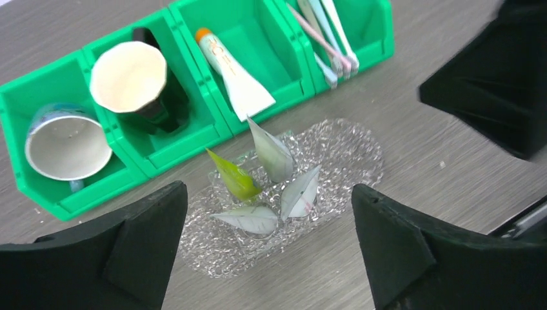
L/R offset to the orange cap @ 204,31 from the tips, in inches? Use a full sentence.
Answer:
The TCP must translate sideways to align with the orange cap @ 204,31, by 3.8 inches to the left.
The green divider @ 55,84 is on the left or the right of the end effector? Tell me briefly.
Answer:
Measured against the claw, the green divider @ 55,84 lies left.
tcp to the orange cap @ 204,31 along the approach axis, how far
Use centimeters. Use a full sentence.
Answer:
Looking down the gripper's axis, the fingertips are behind the orange cap @ 204,31 by 31.3 centimeters.
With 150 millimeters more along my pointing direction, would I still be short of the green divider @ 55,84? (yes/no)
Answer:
yes
